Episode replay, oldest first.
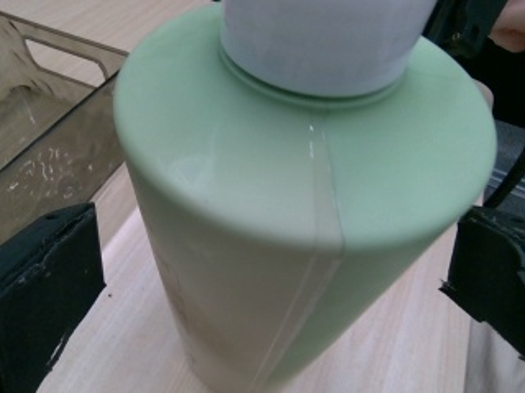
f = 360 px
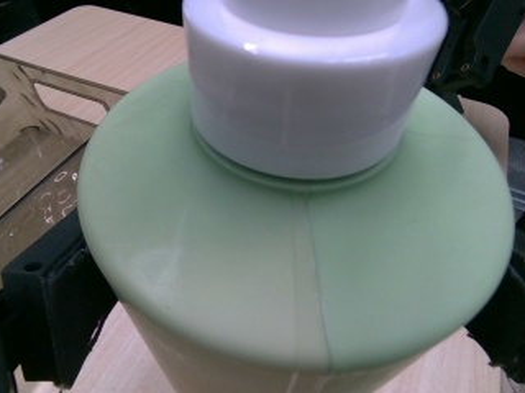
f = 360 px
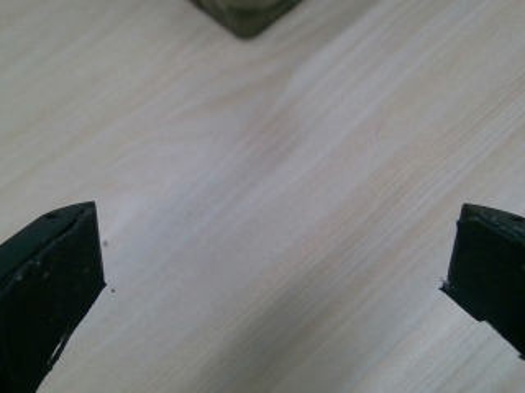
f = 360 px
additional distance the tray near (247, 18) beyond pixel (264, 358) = 5.2 centimetres
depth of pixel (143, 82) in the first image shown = 7.3 centimetres
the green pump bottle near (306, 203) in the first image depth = 5.9 centimetres
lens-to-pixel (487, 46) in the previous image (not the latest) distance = 25.3 centimetres
